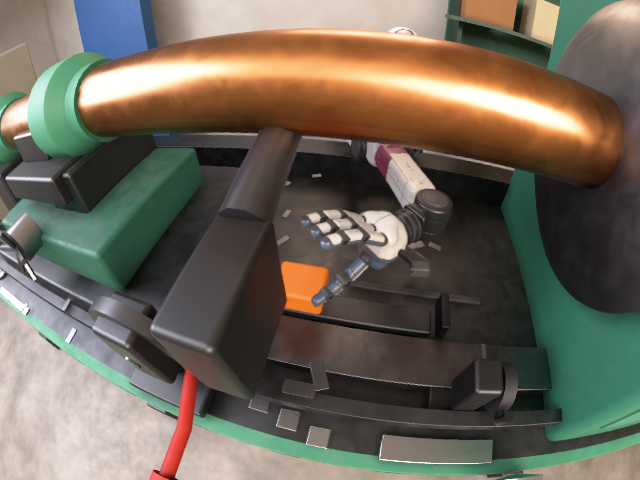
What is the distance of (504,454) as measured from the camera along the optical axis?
378 mm

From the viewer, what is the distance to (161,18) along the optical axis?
1943 mm

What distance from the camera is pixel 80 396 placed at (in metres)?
1.163

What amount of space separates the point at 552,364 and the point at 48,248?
118.9cm

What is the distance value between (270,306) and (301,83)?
0.948 ft

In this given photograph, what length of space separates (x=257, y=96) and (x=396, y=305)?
1.547 feet

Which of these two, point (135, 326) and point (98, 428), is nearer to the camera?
point (135, 326)

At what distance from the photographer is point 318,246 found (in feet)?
2.518

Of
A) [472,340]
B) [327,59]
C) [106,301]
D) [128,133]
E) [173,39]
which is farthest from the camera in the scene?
[173,39]

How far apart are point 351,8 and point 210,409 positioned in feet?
8.091

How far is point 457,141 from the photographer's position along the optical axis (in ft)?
1.114

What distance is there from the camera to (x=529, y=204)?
67.8cm

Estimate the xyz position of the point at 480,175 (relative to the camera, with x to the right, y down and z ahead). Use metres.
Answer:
(0.516, -0.207, 0.837)

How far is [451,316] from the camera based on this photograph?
1.997ft

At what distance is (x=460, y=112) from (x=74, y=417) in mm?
2122

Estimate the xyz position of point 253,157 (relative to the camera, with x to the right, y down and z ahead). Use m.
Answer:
(-0.087, -0.107, 0.368)

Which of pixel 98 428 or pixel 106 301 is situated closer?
pixel 106 301

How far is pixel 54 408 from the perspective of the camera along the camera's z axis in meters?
1.065

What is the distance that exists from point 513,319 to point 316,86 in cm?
65.8

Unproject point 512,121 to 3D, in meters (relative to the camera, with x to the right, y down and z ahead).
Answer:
(0.238, -0.146, 0.291)

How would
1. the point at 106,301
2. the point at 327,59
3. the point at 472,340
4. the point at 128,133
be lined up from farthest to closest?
the point at 472,340
the point at 128,133
the point at 106,301
the point at 327,59

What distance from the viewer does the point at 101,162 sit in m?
0.542

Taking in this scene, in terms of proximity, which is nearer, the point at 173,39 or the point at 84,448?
the point at 84,448
